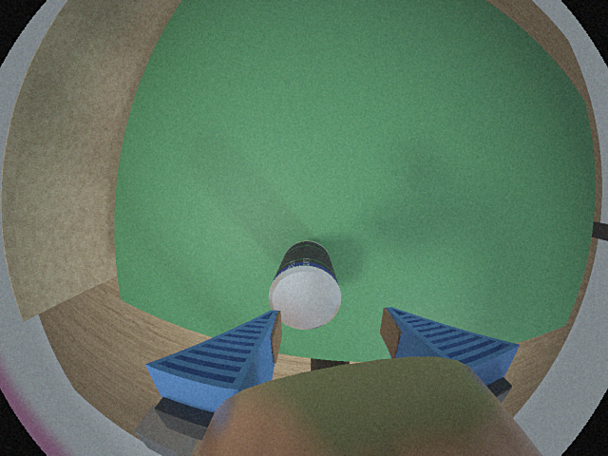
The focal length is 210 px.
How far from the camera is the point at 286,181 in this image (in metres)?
0.287

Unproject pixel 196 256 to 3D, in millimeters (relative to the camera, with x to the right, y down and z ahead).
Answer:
(-170, 46, 307)

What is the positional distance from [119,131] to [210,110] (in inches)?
13.16

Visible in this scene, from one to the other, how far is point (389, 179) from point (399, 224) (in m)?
0.067

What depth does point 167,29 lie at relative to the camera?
0.246 meters

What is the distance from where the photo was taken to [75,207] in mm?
271

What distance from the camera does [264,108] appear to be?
27.3 centimetres

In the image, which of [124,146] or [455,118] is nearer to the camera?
[455,118]

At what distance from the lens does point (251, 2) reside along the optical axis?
0.239 m

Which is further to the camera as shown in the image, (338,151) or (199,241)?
(199,241)

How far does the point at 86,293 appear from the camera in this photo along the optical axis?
114.7 cm

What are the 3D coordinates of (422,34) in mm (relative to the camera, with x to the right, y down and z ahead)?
(223, -364, 239)

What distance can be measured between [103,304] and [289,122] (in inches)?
80.40

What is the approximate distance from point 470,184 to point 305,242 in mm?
292

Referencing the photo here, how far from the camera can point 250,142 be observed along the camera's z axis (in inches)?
11.07

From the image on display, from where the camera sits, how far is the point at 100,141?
0.995 ft

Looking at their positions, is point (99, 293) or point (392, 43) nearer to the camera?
point (392, 43)
